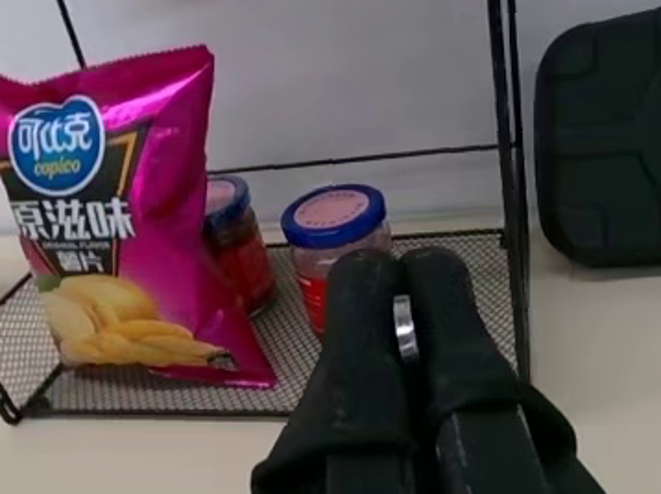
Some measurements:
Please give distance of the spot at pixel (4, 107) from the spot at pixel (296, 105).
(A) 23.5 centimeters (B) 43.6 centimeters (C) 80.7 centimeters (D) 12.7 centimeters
(A) 23.5 centimeters
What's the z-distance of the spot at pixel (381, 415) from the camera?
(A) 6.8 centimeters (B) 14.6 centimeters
(A) 6.8 centimeters
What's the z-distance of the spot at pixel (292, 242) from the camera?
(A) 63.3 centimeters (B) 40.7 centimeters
(B) 40.7 centimeters
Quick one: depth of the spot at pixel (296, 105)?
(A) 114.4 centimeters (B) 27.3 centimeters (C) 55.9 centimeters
(C) 55.9 centimeters
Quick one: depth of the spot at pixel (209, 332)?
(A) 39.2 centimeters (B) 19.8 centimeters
(A) 39.2 centimeters
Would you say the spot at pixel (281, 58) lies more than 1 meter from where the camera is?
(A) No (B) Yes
(A) No
